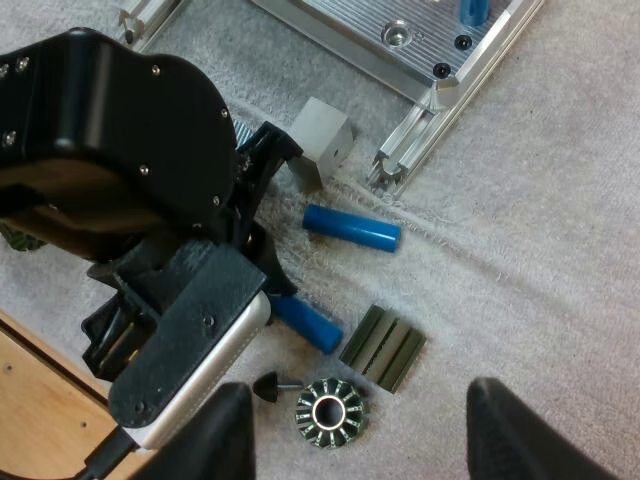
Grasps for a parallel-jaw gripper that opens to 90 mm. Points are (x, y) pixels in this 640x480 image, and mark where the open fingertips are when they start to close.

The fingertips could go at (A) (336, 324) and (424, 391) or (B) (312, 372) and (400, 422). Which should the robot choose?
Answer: A

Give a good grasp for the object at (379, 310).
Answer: [[342, 323], [427, 377]]

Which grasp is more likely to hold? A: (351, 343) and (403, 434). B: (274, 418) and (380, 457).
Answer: B

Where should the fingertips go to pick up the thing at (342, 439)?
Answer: [[288, 382], [384, 442]]

